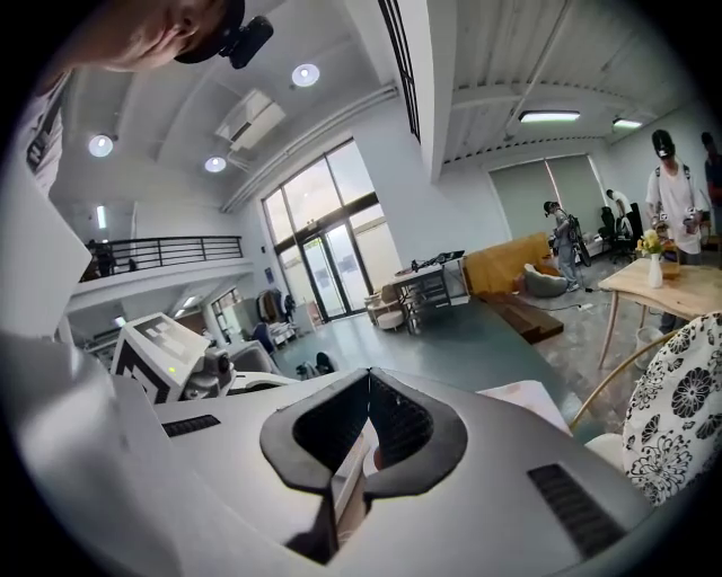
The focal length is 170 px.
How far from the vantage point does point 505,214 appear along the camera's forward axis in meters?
2.694

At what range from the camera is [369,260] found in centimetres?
403.3

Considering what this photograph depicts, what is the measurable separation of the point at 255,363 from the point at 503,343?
2.017m

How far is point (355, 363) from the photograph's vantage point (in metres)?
1.961

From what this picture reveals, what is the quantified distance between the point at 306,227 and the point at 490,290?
4592 millimetres

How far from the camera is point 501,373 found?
95.0 centimetres

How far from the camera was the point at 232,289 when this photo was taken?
221.31 inches

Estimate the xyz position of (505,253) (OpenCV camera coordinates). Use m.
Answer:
(2.669, -0.660, 2.710)

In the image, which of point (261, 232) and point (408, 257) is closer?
point (408, 257)

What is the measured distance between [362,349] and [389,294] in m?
1.055

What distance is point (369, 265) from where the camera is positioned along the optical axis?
405.1 centimetres

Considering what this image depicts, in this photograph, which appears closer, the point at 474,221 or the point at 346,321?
the point at 474,221

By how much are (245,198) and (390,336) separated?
571.2 cm

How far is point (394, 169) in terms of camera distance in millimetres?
3152

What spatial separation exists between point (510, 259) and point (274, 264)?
5.782 meters

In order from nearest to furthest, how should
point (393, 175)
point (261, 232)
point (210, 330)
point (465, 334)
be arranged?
1. point (465, 334)
2. point (393, 175)
3. point (261, 232)
4. point (210, 330)

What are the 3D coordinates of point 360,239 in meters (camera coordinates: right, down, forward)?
(-0.153, -1.150, 3.997)

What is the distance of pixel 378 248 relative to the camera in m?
3.911

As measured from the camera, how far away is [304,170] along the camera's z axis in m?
4.016

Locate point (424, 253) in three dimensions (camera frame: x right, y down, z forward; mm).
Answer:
(1182, -702, 3347)

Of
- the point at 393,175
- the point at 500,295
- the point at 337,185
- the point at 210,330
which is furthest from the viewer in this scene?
the point at 210,330

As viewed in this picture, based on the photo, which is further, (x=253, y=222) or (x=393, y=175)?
(x=253, y=222)

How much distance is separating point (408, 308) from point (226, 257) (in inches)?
209.39
